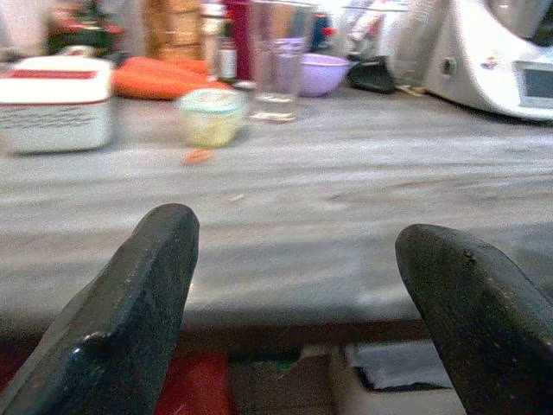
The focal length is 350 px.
> What's the length of the vector from the spot at pixel column 130, row 365 to the spot at pixel column 511, row 321?
1) 13.0 cm 2) 25.3 cm 3) 6.6 cm
3)
> Estimate the distance between the camera and the spot at pixel column 130, row 365.
1) 10.4 cm 2) 6.0 cm 3) 3.5 cm
2)
> What distance separates the spot at pixel column 23, row 150 from the camera?
1) 31.7 cm 2) 46.9 cm 3) 69.5 cm 4) 102.9 cm
1)
> what depth is the spot at pixel column 464, row 20 at
1) 34.1 cm 2) 59.6 cm
2)
> does the spot at pixel column 148, row 189 sit closer to the lens than the spot at pixel column 486, row 64 does
1) No 2) Yes
2)
